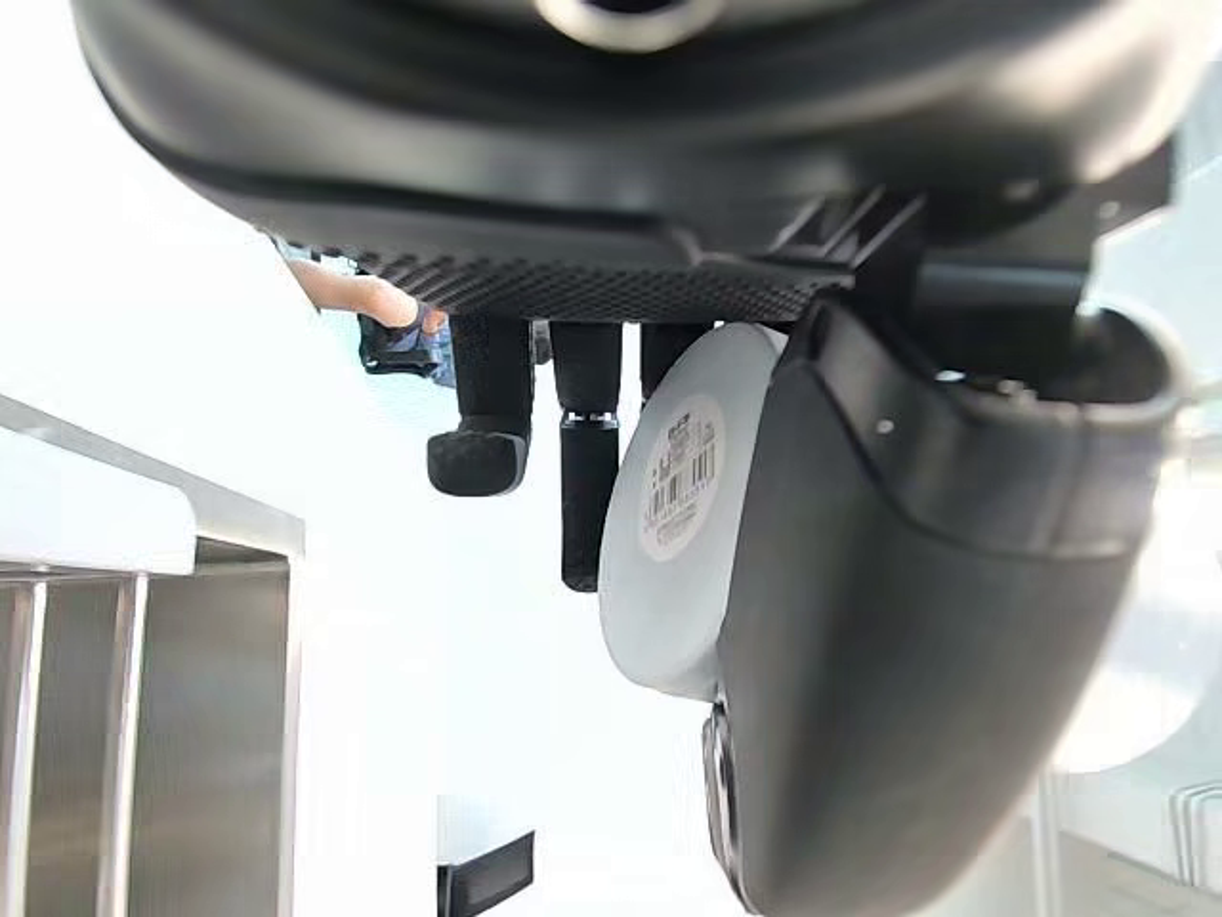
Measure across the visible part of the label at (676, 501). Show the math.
Real size ≈ 2.8 cm
Edges: (665, 560), (697, 397)
Apparent size = √((697 − 665)² + (560 − 397)²) = 166 px
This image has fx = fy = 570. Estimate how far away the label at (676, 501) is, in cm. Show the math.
Depth = focal length × real size ÷ apparent size = 570 × 2.8 ÷ 166 = 9.6 cm
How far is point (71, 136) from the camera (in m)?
0.17
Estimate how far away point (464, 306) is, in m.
0.09
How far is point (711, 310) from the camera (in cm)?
8.5
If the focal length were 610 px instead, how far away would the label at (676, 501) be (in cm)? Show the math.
Depth = focal length × real size ÷ apparent size = 610 × 2.8 ÷ 166 = 10.3 cm
